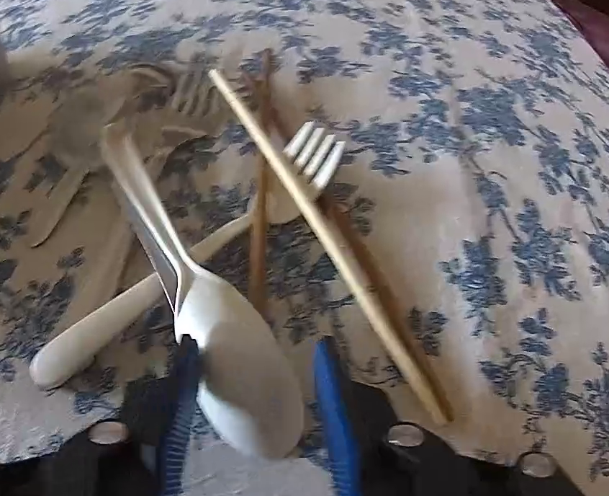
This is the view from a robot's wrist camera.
More than 30 centimetres between the camera and the spot at pixel column 437, row 223? Reply YES or NO.
Answer:
NO
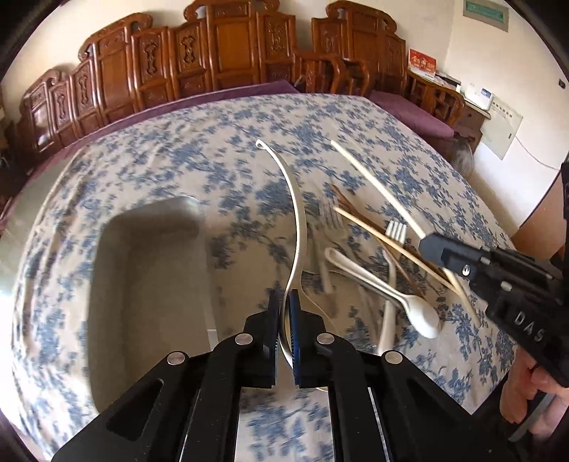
More than 53 centimetres between the camera and the spot at pixel column 245, row 260? Reply YES or NO.
Answer:
NO
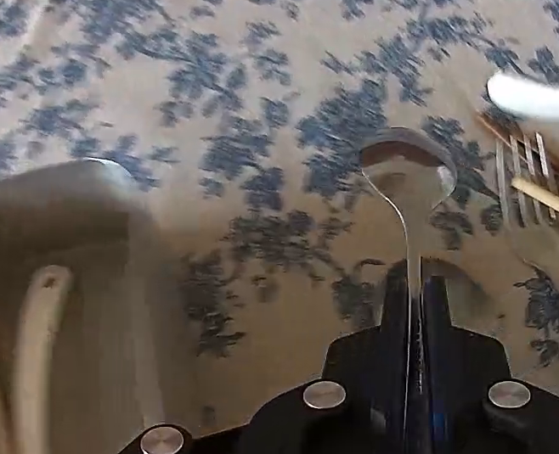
More than 30 centimetres between the camera and the spot at pixel column 556, row 129? Reply YES or NO.
Answer:
NO
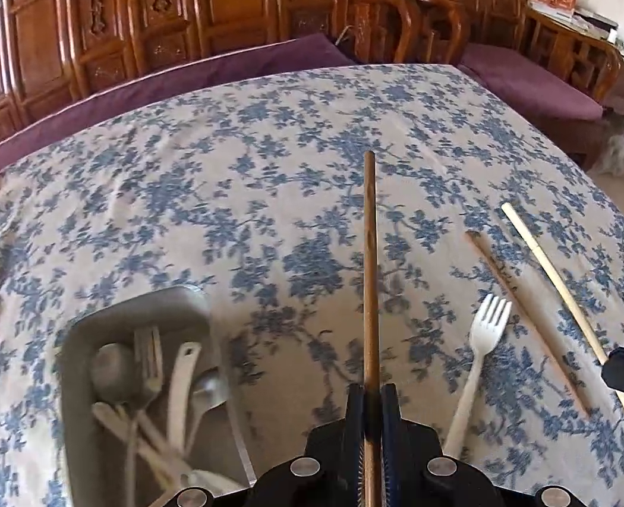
More than 20 centimetres between the camera and the spot at pixel column 217, row 229? Reply YES or NO.
Answer:
YES
